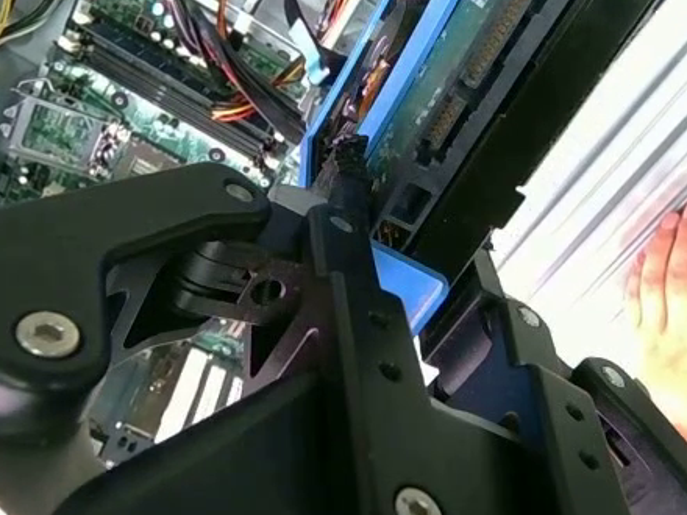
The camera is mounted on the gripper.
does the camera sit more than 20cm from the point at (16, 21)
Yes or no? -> Yes.
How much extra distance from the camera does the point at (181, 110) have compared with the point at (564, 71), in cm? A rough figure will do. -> From the viewpoint, the point at (181, 110) is farther than the point at (564, 71) by approximately 31cm.
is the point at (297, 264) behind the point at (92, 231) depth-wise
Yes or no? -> Yes.
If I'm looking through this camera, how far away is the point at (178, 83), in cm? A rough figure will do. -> From the viewpoint of this photo, the point at (178, 83) is 41cm away.
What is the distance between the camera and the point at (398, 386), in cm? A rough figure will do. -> The distance from the camera to the point at (398, 386) is 8cm.
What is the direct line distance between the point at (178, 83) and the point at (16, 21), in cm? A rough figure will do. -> The real-world distance between the point at (178, 83) and the point at (16, 21) is approximately 11cm.
